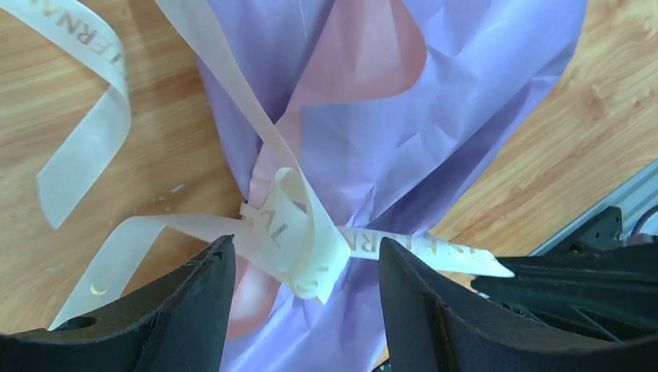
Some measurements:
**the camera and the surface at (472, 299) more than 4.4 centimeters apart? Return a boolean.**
true

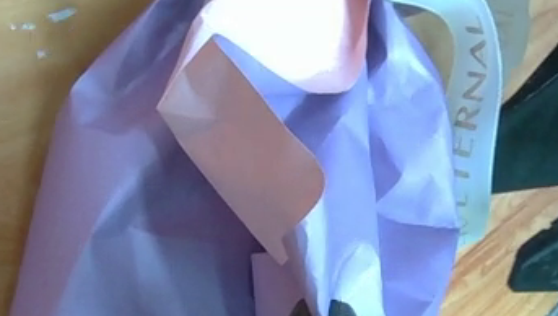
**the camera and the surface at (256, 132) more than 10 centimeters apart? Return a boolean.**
true

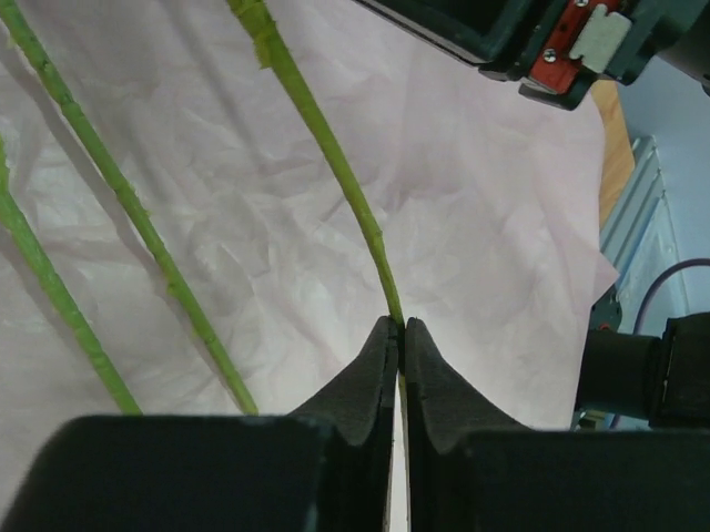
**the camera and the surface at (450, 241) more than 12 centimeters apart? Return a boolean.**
true

